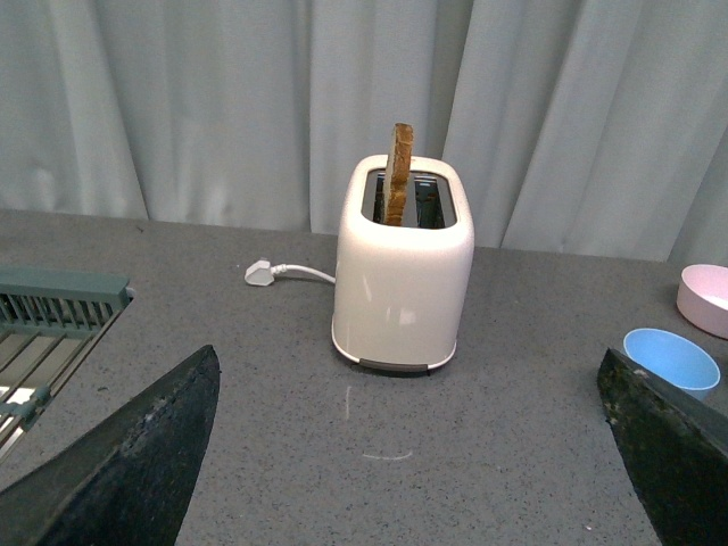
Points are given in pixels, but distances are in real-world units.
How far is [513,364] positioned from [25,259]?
0.674m

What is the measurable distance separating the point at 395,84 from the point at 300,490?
0.492m

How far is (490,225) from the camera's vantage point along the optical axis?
2.339 ft

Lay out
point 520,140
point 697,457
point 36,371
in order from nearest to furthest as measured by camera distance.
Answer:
point 697,457 < point 36,371 < point 520,140

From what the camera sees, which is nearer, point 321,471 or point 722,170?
point 321,471

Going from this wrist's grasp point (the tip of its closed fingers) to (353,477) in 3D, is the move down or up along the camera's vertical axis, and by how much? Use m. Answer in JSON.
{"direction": "down", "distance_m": 0.149}

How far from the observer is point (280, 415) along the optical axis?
1.415ft

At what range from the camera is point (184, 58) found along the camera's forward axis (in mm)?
610

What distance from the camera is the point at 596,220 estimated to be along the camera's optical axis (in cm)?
69.6

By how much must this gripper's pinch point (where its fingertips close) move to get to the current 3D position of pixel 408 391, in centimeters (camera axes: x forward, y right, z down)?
(36.4, 3.6, 9.6)

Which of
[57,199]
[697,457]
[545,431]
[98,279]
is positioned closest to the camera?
[697,457]

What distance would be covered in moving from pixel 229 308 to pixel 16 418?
0.233 m

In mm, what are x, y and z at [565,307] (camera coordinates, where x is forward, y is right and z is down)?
(605, 271, 37)

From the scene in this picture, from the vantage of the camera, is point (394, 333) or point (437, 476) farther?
point (394, 333)

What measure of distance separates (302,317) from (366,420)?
6.66 inches

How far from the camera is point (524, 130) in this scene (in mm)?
629

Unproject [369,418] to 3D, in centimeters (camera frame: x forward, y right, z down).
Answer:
(43.5, 0.5, 13.2)

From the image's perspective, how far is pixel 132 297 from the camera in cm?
59.5

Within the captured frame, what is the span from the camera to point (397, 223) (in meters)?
0.417

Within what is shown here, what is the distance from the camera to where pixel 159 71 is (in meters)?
0.622

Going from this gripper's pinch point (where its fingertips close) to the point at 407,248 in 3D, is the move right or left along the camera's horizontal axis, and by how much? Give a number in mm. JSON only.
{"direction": "right", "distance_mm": 28}

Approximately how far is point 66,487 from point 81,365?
49.1cm

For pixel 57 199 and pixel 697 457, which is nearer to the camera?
pixel 697 457

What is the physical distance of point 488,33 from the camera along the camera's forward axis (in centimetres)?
54.4

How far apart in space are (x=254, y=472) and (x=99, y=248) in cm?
46.9

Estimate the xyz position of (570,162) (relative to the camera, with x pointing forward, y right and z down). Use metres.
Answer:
(0.632, 0.290, -0.165)

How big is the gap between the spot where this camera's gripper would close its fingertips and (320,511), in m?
0.307
